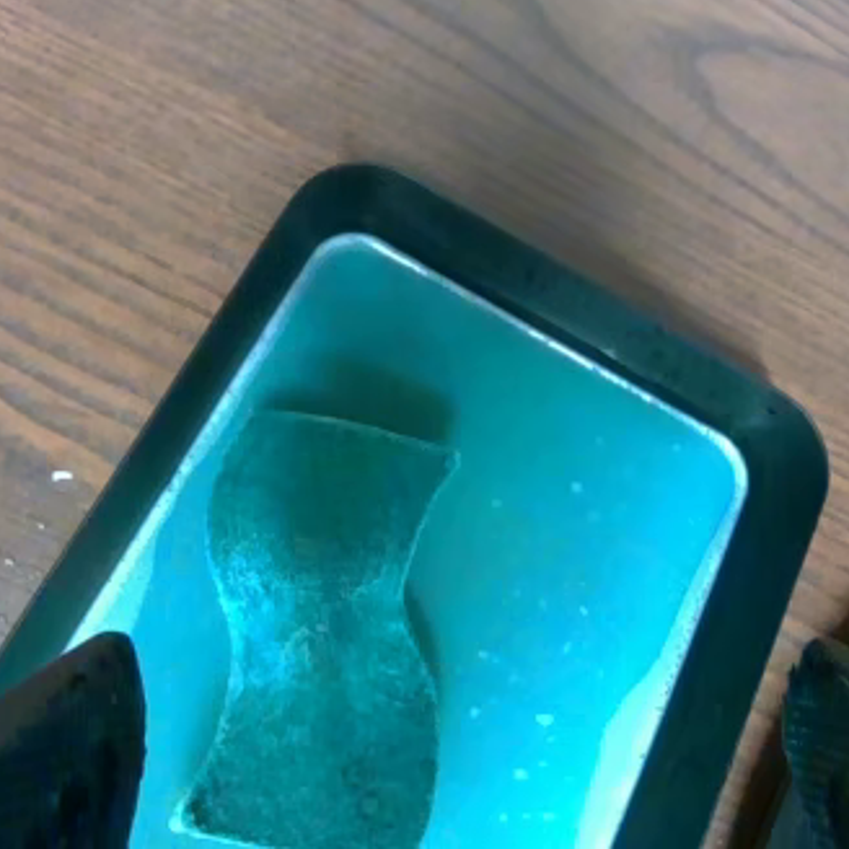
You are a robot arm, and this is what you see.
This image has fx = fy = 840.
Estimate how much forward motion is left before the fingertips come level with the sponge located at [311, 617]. 107 mm
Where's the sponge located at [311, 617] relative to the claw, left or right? left
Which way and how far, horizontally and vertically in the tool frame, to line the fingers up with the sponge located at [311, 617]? left: 42 mm / down: 85 mm
